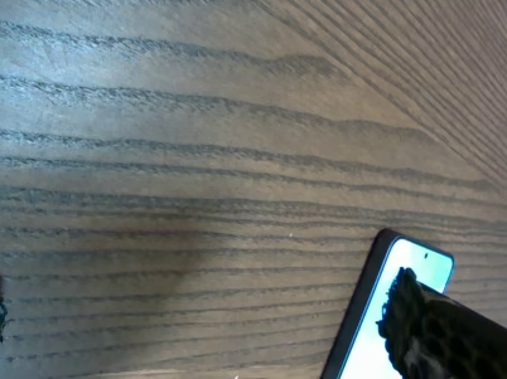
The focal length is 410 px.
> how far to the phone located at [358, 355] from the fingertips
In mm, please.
Roughly 136 mm
